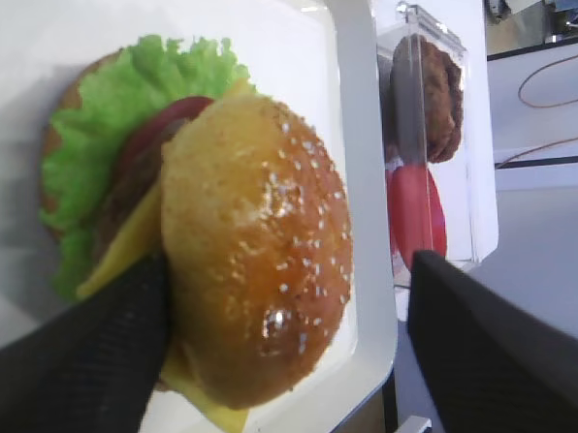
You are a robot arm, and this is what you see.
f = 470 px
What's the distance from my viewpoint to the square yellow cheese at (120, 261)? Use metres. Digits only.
0.114
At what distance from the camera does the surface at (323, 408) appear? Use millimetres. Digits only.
268
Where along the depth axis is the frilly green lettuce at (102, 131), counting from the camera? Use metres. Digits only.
0.136
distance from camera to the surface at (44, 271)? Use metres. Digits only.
0.146
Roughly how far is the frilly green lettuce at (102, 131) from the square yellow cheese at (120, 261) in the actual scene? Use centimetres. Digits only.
4.4
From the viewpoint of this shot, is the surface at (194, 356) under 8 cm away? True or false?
False
